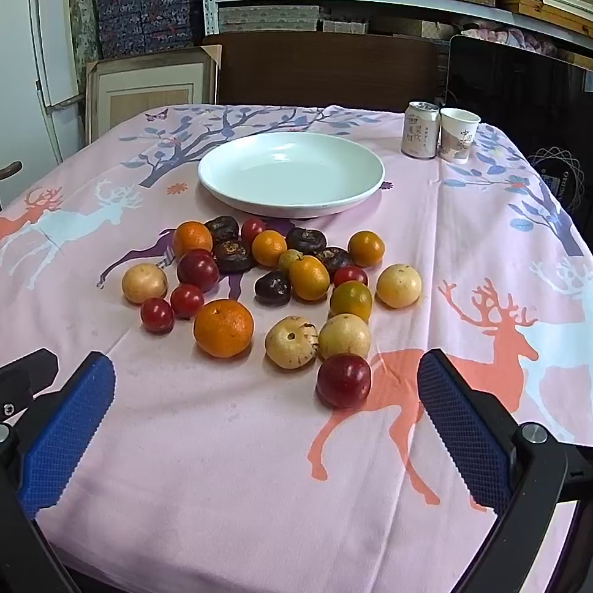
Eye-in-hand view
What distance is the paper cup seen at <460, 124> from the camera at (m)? Roughly 0.541 m.
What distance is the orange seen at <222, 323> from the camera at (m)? Roughly 0.292 m.
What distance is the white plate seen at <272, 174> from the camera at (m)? Roughly 0.554 m.
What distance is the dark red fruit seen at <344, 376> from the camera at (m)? Roughly 0.254 m.
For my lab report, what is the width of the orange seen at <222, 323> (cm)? About 4.8 cm.
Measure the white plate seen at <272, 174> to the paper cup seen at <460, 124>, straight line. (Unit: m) It comes to 0.324 m.
